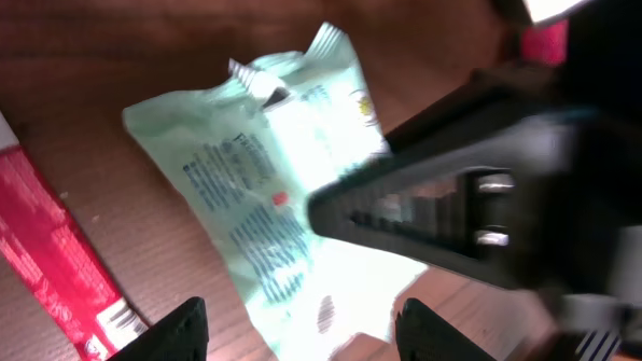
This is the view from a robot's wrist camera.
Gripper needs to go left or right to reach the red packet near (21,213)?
left

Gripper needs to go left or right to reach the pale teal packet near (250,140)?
left

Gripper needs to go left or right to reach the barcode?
left

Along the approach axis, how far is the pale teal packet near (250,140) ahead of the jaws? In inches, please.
1.6

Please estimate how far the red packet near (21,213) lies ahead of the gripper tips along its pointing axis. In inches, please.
2.4

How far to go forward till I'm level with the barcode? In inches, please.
2.0

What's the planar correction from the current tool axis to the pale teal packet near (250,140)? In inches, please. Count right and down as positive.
[-0.6, -1.4]

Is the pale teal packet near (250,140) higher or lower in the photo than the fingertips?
higher

